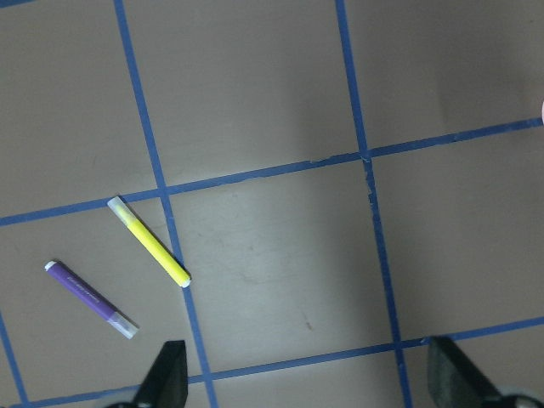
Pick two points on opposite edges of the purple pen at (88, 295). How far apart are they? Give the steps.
Physical span ≈ 13.3 cm
Edge pixels: (48, 262), (134, 333)
Span in pixels = sqrt((134 - 48)^2 + (333 - 262)^2) = 112 px
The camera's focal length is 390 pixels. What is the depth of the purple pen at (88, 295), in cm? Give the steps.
Distance = focal length * physical span / span in pixels = 390 * 13.3 / 112 = 46.3 cm
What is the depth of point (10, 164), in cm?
46.1
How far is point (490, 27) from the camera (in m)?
0.430
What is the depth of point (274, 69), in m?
0.441
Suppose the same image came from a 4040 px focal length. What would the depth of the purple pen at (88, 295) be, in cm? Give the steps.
Distance = focal length * physical span / span in pixels = 4040 * 13.3 / 112 = 479.8 cm
